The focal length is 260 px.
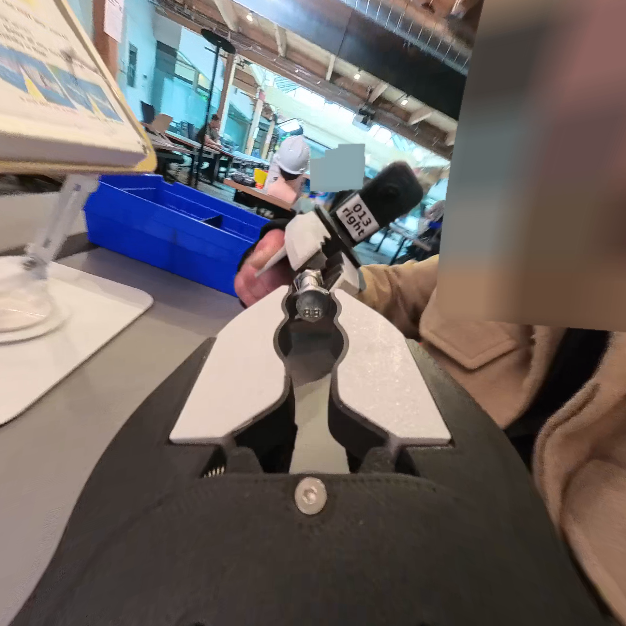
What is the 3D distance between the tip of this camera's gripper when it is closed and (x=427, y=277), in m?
0.357

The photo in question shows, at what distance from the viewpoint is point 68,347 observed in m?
0.243

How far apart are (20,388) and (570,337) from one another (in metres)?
0.462

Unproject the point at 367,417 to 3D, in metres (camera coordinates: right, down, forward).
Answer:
(0.014, 0.027, 0.067)

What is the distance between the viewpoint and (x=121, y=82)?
467.0cm

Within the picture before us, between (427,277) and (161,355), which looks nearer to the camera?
(161,355)

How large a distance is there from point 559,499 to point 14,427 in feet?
1.293

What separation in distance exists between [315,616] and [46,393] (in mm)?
268

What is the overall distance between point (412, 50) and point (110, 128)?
4589mm

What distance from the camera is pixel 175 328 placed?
32.2 centimetres

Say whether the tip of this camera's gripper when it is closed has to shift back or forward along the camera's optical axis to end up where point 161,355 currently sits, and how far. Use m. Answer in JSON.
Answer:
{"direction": "forward", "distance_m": 0.136}

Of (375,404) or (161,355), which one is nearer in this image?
(375,404)

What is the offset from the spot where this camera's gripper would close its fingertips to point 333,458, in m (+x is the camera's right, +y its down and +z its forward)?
(0.020, 0.150, 0.110)

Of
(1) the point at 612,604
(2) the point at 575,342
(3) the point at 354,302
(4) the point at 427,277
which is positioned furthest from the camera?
(4) the point at 427,277

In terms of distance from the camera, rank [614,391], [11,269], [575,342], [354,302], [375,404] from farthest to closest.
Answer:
[11,269], [575,342], [614,391], [354,302], [375,404]

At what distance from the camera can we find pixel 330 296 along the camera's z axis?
0.121 m

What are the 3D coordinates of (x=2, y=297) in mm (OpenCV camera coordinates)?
(-298, -15, 252)

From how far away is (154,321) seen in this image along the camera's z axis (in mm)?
320

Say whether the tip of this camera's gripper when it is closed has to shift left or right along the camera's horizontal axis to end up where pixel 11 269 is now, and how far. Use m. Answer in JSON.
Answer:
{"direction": "left", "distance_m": 0.342}

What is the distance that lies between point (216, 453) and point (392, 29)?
14.163ft

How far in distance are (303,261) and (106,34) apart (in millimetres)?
4839

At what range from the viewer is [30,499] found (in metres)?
0.153

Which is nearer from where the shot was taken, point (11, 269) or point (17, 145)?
point (17, 145)

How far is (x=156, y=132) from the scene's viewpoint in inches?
118.35

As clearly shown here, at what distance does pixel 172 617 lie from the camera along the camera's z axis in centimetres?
3.7

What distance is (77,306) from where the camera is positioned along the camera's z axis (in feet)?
0.945

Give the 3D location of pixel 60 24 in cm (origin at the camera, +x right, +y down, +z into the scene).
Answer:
(-23.4, -26.7, 24.3)
